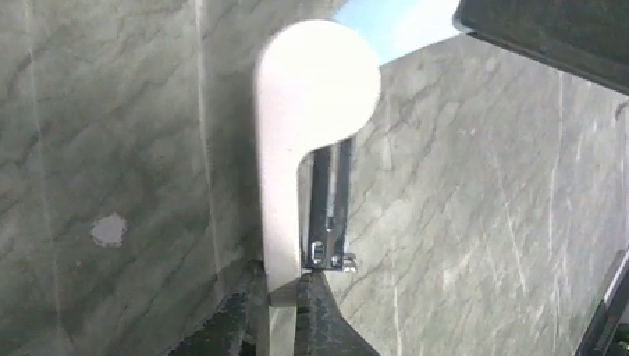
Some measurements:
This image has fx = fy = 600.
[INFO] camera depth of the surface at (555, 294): 321 millimetres
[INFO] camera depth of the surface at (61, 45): 117 millimetres
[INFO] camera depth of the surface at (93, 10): 122 millimetres
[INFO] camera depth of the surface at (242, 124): 152 millimetres
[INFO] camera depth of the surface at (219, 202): 147 millimetres
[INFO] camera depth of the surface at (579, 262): 346 millimetres
